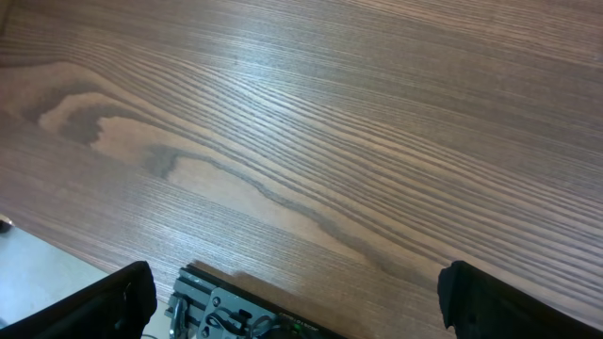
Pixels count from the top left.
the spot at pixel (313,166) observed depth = 0.348 m.
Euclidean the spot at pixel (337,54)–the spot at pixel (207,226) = 0.254 m.
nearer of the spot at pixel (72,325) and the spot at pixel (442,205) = The spot at pixel (72,325).
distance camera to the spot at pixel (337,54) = 0.351 m.
